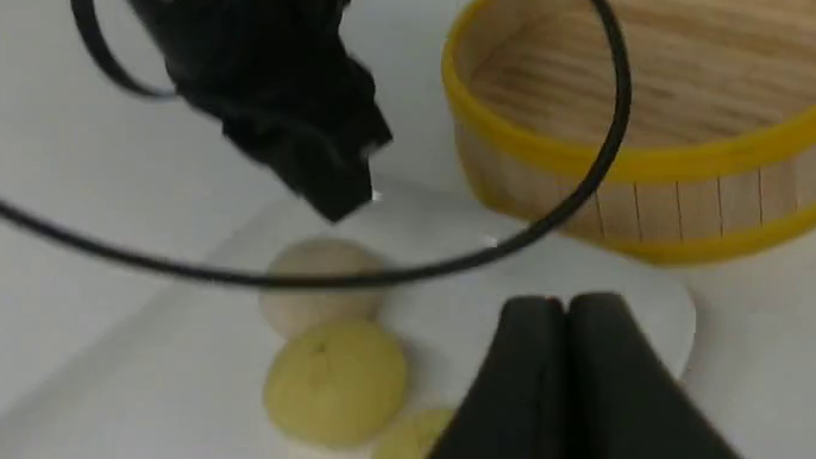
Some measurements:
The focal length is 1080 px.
### The yellow bun located at (336, 383): how wide?
(A) 2.1 inches (B) 3.7 inches
A

